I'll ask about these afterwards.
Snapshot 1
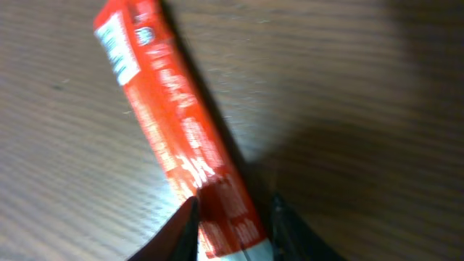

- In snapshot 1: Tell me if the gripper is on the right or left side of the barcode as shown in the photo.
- Right.
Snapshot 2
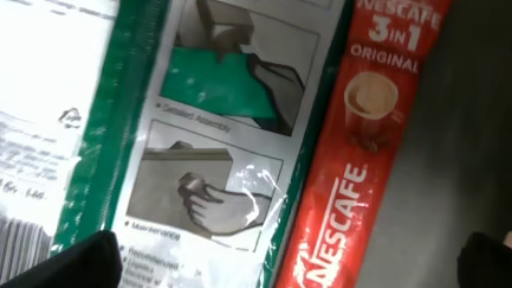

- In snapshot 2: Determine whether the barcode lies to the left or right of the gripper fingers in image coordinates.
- Left.
